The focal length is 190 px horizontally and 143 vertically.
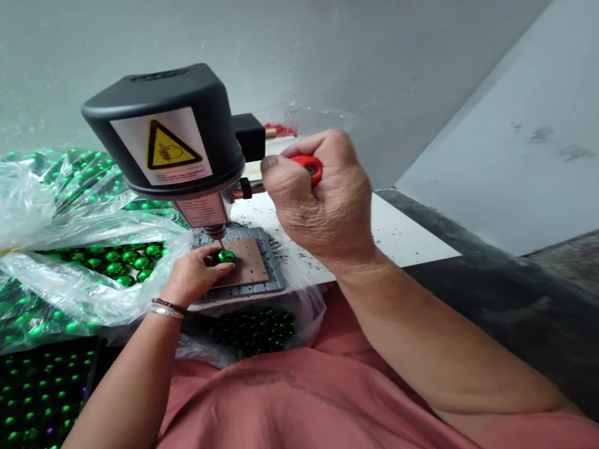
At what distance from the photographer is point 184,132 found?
8.9cm

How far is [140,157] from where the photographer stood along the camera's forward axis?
0.082 metres

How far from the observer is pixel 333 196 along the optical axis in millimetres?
129

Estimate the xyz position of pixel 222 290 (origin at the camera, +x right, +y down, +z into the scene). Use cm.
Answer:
(-11.9, 14.3, 29.7)

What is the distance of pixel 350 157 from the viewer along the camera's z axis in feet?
0.421

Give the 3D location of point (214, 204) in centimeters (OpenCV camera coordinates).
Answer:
(-7.4, -2.5, 16.2)

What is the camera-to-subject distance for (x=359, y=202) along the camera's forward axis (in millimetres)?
133

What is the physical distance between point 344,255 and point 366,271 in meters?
0.022

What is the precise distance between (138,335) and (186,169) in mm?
245

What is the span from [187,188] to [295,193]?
65mm

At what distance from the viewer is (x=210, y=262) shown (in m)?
0.300

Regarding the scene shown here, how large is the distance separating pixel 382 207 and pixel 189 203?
46.5 cm

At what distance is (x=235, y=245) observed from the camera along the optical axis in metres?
0.353

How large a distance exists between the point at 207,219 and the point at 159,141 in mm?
112

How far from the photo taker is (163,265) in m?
0.274

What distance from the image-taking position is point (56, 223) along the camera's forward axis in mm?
226

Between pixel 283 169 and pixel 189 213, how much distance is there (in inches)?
4.17

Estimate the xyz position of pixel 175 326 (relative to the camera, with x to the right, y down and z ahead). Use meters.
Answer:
(-0.140, 0.161, 0.196)
